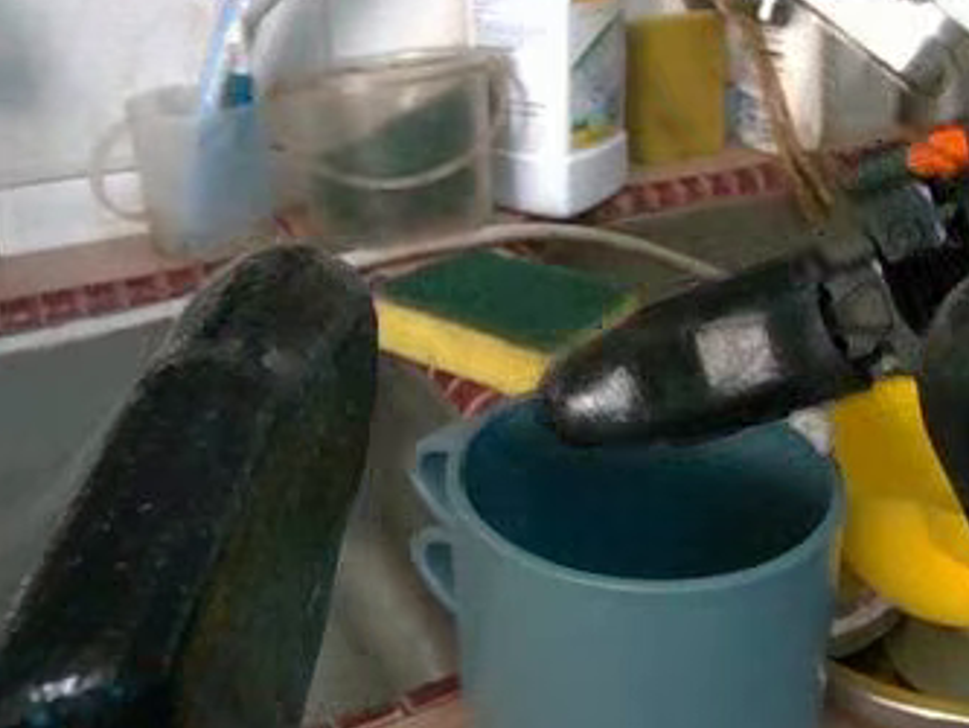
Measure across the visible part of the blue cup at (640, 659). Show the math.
Real size ≈ 7.5 cm
Opposite edges: (461, 642), (820, 678)
Size in the image = sqrt((820 - 461)^2 + (678 - 642)^2) = 361 px
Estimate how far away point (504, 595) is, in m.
0.232
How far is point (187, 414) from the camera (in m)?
0.071
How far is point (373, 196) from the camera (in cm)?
58.1
